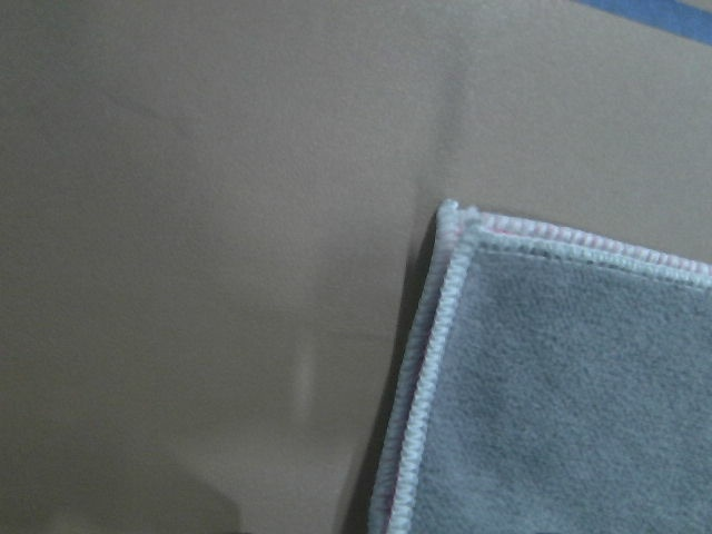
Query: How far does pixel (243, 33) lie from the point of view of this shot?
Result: 0.139 meters from the camera.
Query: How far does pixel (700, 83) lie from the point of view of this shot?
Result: 0.169 meters from the camera.
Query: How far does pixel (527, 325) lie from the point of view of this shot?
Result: 0.157 meters from the camera.
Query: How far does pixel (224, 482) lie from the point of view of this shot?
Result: 0.148 meters from the camera.
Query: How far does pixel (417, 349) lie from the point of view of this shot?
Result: 0.154 meters from the camera.
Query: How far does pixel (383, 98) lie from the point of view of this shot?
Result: 0.148 meters from the camera.
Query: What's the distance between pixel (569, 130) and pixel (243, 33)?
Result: Roughly 0.101 meters in a straight line.
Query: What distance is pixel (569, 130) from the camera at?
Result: The depth is 0.161 meters.
